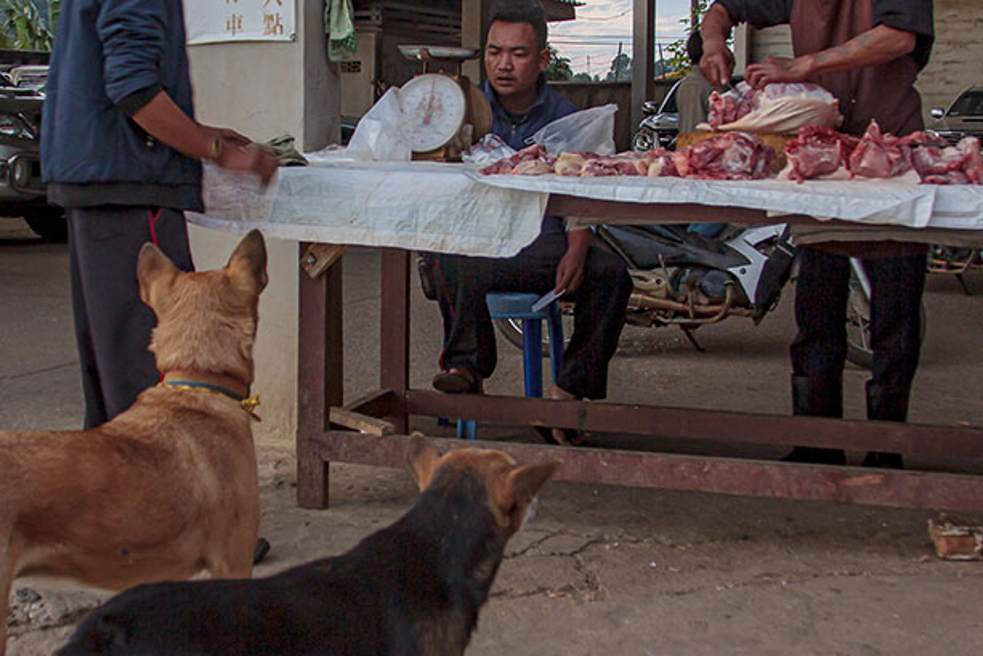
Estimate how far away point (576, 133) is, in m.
5.645
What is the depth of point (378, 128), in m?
5.391
